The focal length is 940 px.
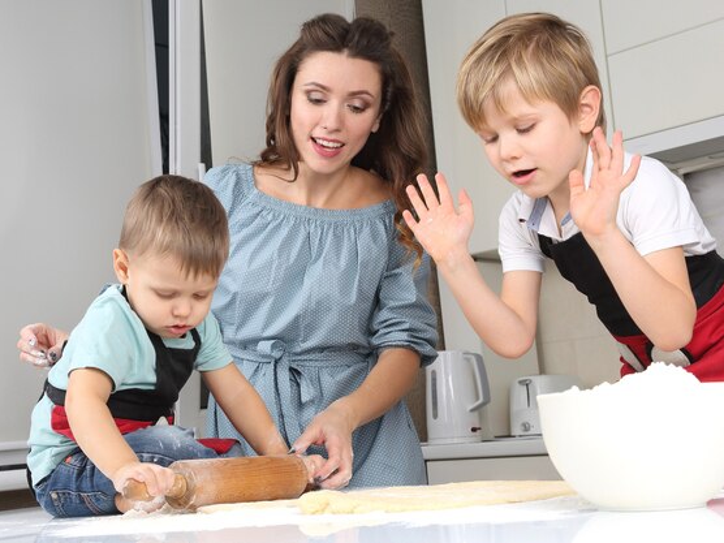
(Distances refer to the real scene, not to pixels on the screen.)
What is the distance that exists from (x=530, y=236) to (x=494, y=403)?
5.42 ft

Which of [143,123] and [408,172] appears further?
[143,123]

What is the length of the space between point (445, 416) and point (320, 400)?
113 centimetres

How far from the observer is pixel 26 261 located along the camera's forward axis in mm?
2399

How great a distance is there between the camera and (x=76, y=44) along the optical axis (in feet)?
8.36

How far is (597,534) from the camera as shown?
0.56 meters

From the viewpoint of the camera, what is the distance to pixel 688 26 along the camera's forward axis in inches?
93.0

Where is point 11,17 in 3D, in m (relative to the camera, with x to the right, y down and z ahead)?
(-0.90, -0.65, 2.41)

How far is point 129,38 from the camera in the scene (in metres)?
2.67

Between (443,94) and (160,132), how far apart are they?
0.89 m

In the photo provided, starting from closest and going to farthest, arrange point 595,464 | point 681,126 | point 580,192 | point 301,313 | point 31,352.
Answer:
point 595,464 → point 580,192 → point 31,352 → point 301,313 → point 681,126

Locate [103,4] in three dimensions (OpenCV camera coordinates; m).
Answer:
(-0.72, -0.74, 2.61)

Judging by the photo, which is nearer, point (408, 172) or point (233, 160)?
point (408, 172)

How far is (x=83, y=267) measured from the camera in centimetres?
251

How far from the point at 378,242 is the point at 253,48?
1.13 meters

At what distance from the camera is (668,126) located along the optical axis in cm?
240

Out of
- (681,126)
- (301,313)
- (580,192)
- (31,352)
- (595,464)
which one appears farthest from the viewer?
(681,126)

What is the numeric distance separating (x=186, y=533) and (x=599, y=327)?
2341 mm

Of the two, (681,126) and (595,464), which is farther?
(681,126)

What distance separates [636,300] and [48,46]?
75.7 inches

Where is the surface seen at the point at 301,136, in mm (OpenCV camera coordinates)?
(-109, -243, 1686)

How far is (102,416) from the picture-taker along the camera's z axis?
1.04 metres

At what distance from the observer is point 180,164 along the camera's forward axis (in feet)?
8.15
